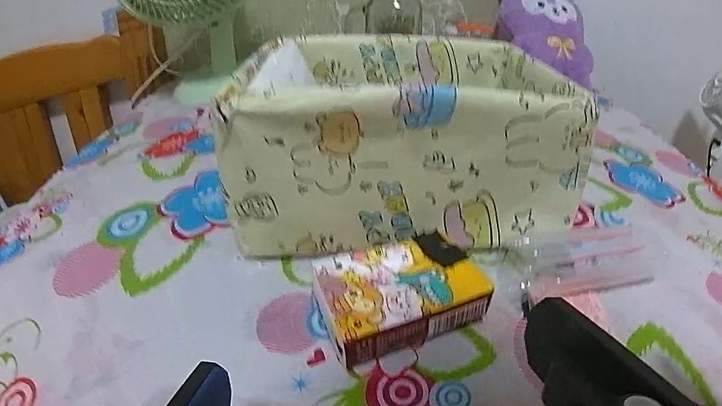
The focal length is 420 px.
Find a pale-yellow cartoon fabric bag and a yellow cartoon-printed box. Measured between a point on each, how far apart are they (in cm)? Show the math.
Pale-yellow cartoon fabric bag: pixel (349, 140), depth ≈ 18.9 cm
Yellow cartoon-printed box: pixel (387, 297), depth ≈ 17.7 cm
Gap in the image plane ≈ 7.3 cm
Depth gap = 18.9 - 17.7 = 1.2 cm
Straight-line distance = √(gap in the image plane² + depth gap²) = √(7.3² + 1.2²) = 7.4 cm
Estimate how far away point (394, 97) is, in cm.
17.6
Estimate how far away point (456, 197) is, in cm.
21.3
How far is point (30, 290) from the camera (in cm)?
20.1
